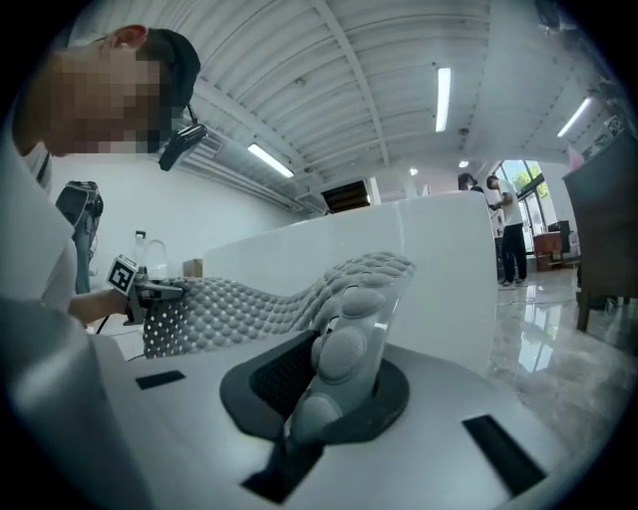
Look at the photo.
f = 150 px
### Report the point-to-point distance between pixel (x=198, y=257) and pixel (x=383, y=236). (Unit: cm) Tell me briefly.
About 315 cm.

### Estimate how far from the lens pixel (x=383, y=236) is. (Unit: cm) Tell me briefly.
Depth: 37 cm.

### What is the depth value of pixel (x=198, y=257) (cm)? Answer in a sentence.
It's roughly 238 cm from the lens.

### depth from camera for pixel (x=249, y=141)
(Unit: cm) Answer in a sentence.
Its depth is about 222 cm.

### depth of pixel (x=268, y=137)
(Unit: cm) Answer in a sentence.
The depth is 210 cm.

